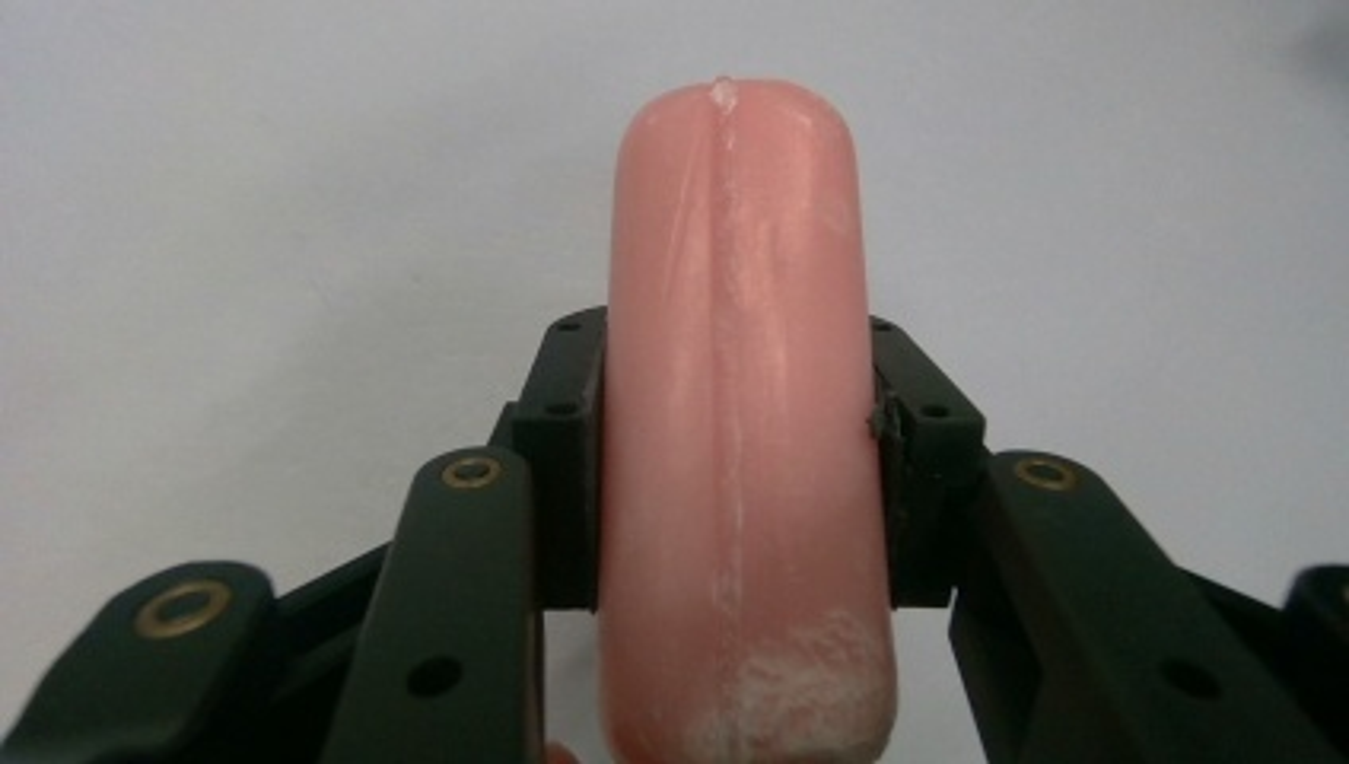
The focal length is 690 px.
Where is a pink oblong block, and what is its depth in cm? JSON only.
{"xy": [746, 654], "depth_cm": 7.2}
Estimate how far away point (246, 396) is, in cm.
14.1
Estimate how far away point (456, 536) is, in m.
0.07
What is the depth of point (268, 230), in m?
0.15
